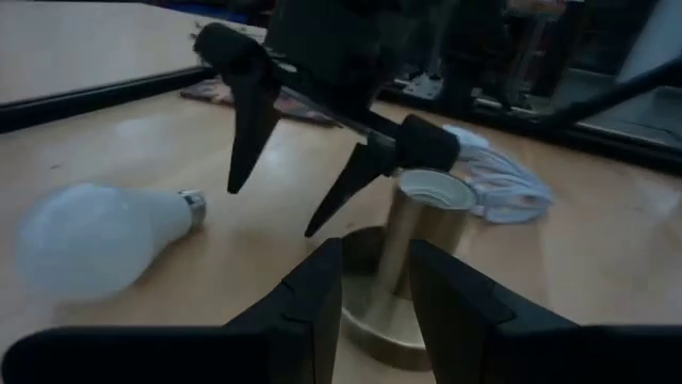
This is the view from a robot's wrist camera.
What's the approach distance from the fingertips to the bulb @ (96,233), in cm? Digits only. 4.3
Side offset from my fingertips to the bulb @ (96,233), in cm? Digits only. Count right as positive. -12.3
